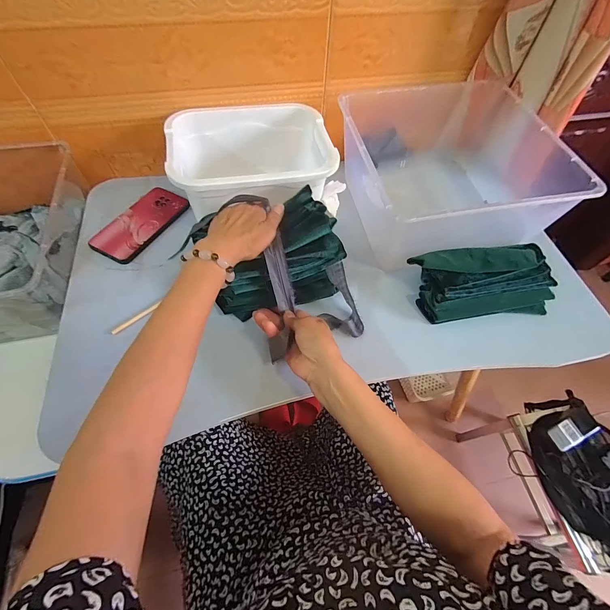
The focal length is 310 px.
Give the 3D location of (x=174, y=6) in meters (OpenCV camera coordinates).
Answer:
(-0.170, -0.387, 0.404)

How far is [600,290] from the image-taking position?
1.310 meters

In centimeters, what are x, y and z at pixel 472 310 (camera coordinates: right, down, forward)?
(24.9, 0.9, 46.2)

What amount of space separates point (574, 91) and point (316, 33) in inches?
15.60

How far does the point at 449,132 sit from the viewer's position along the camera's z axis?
63.1 centimetres

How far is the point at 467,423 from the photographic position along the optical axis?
102.7 cm

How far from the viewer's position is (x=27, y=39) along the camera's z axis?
1.303ft

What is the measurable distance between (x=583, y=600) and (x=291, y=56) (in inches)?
25.80

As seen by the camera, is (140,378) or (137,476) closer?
(137,476)

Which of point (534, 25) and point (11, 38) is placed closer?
point (11, 38)

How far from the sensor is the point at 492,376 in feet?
3.350

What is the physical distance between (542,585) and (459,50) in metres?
0.689

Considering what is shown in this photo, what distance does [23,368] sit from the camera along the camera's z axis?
479 mm

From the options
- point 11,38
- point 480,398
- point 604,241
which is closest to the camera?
point 11,38

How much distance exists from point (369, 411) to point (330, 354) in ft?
0.244

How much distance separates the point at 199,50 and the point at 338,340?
465mm

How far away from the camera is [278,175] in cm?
45.3

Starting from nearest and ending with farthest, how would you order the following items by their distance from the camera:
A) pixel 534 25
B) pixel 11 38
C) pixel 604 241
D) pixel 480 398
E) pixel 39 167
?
pixel 11 38 < pixel 534 25 < pixel 39 167 < pixel 480 398 < pixel 604 241

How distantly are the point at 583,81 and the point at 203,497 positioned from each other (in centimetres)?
86.8

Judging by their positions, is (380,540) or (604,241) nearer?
(380,540)

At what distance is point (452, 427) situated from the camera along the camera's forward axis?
101.8 centimetres

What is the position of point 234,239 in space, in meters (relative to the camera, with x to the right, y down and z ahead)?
(-0.082, -0.077, 0.364)

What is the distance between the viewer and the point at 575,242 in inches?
50.39
